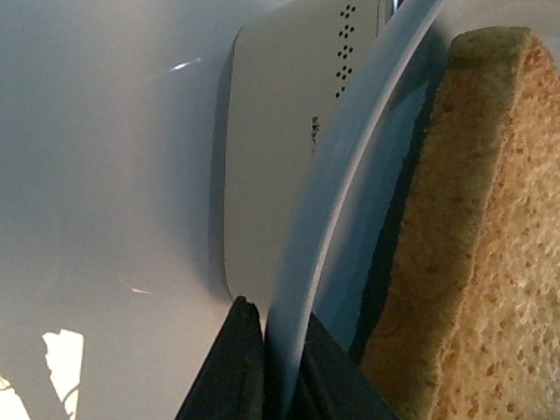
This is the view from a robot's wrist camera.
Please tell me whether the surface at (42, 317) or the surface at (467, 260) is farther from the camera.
The surface at (42, 317)
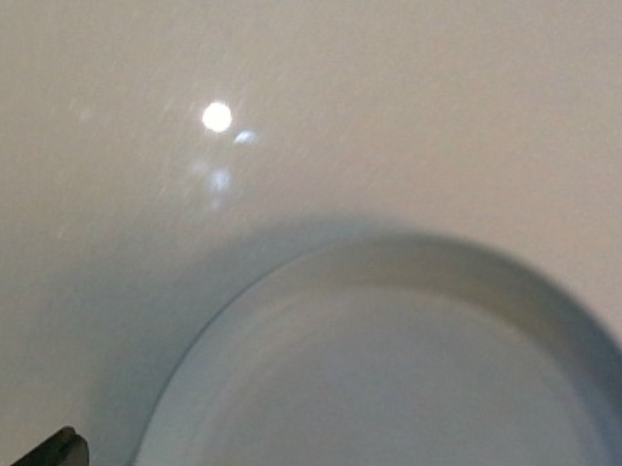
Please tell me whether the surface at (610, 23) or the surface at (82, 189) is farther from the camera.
The surface at (610, 23)
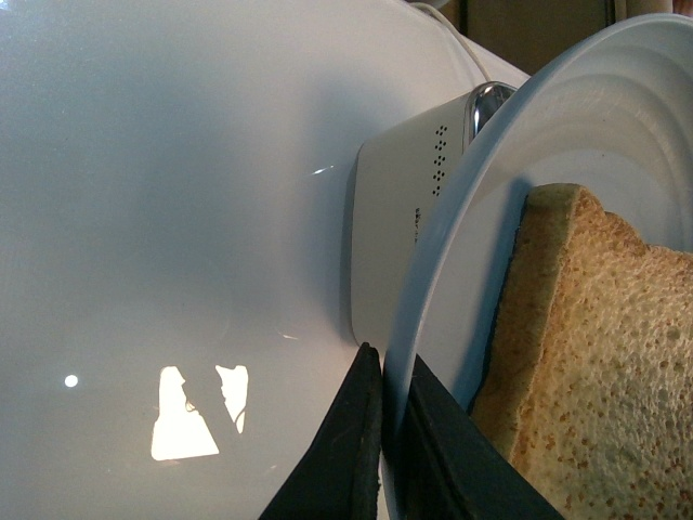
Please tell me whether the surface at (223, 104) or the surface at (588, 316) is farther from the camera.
The surface at (223, 104)
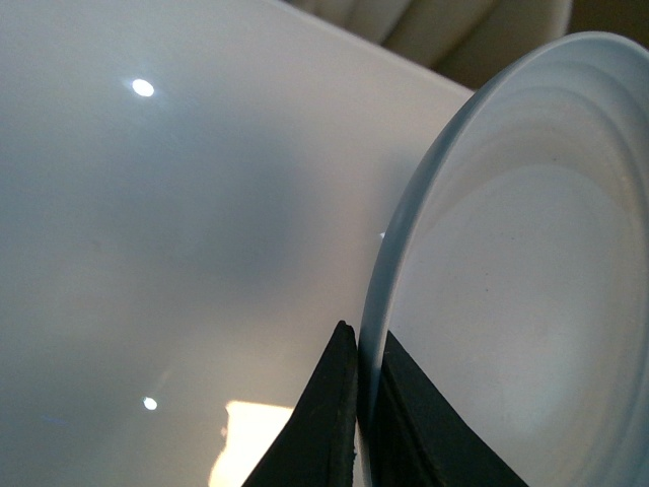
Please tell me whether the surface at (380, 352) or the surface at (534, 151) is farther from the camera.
The surface at (534, 151)
